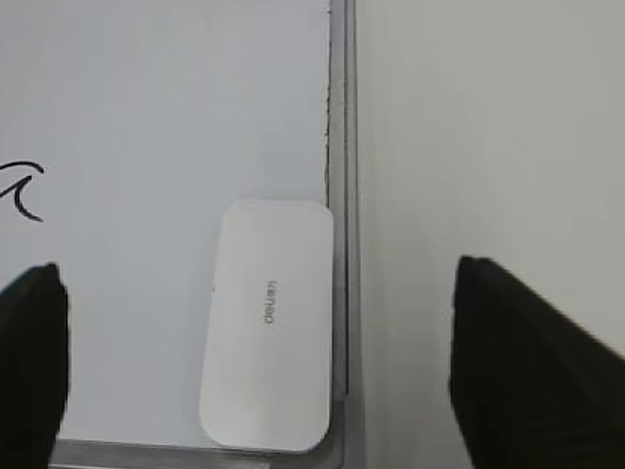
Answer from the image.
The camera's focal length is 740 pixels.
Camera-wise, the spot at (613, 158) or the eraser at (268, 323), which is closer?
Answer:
eraser at (268, 323)
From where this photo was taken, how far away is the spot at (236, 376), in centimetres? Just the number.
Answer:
34.4
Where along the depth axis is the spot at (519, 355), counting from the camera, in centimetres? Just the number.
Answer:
9.7
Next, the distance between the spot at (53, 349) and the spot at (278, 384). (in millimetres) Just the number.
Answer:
238
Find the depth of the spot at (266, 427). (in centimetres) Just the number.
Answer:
33.6
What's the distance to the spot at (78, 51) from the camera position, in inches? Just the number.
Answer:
19.7
